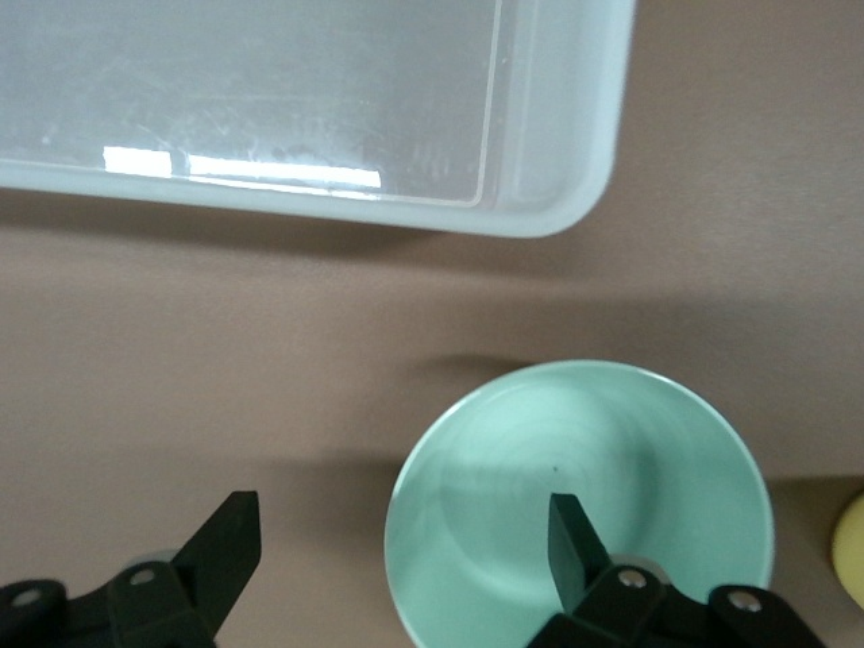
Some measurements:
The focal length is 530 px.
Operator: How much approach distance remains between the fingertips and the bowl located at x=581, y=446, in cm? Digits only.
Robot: 3.4
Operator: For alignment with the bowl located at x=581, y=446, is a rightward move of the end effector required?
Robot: Yes
